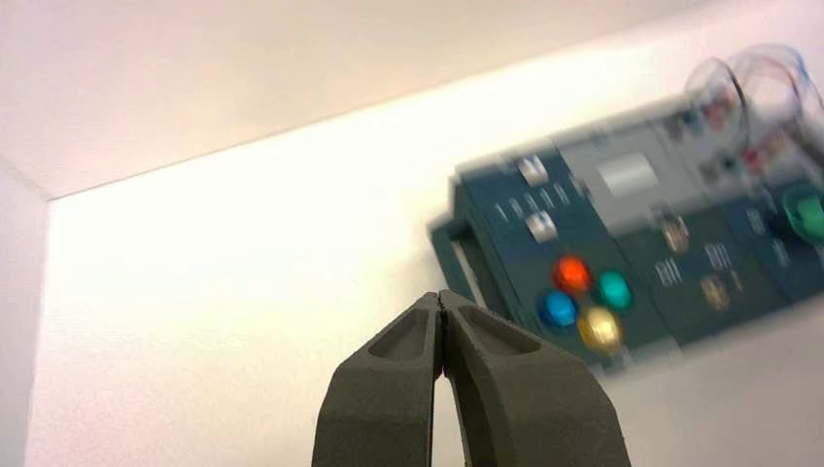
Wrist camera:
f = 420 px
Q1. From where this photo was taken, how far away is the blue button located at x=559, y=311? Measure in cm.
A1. 33

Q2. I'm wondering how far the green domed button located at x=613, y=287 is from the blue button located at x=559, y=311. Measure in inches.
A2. 2

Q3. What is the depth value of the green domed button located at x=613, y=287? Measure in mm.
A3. 334

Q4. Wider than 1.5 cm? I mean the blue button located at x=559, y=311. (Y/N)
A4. Y

